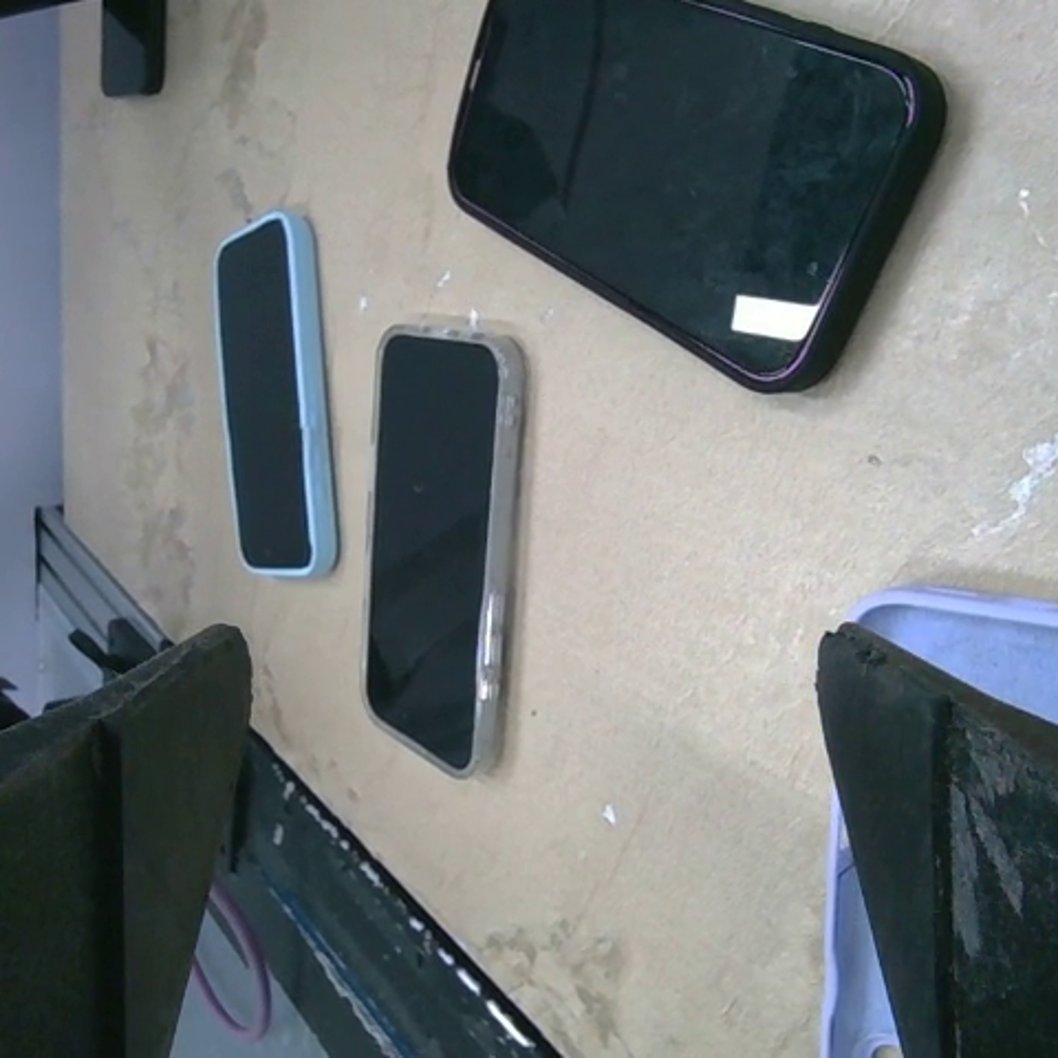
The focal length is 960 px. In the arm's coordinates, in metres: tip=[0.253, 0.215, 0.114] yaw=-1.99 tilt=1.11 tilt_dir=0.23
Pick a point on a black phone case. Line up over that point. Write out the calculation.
Black phone case: at (847, 292)
Spot straight below the gripper: (889, 582)
Offset right in the image ≈ -0.006 m
Offset up in the image ≈ 0.063 m
Image right, in the arm's axes = (cos(yaw), sin(yaw)) = (cos(-1.99), sin(-1.99)) = (-0.407, -0.913)
Image up, in the arm's axes = (-sin(yaw), cos(yaw)) = (0.913, -0.407)
Move = offset right × image right + offset up × image up = -0.006 × (-0.407, -0.913) + 0.063 × (0.913, -0.407) = (0.060, -0.020) m
Target = tip + move = (0.253, 0.215) + (0.060, -0.020) = (0.313, 0.195) m
Distance to move = √(0.060² + (-0.020)²) = 0.063 m
Already lined up (within 0.02 m)? 0.063 ≥ 0.02, so no
